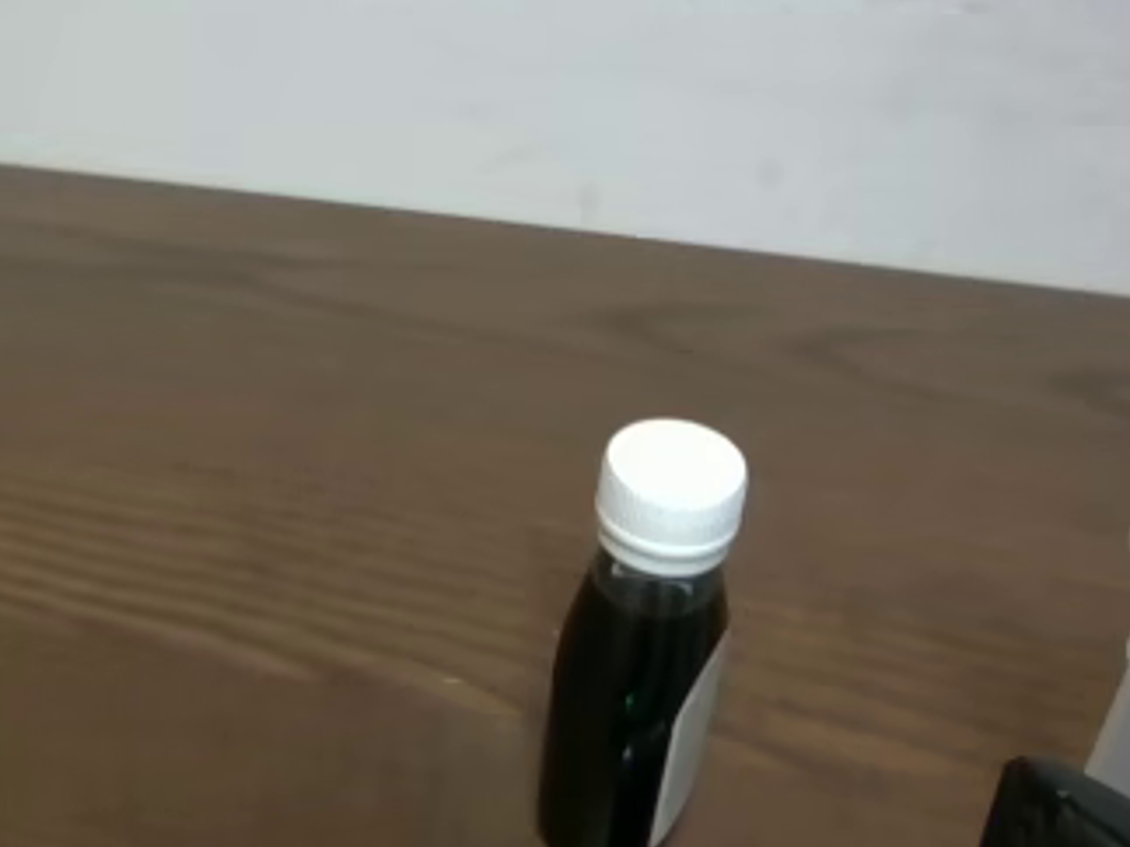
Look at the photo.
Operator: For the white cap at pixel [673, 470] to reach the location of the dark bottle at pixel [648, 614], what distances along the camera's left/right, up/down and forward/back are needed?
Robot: Left 0.3 centimeters, down 3.0 centimeters, forward 0.8 centimeters
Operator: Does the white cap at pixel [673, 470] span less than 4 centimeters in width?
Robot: Yep
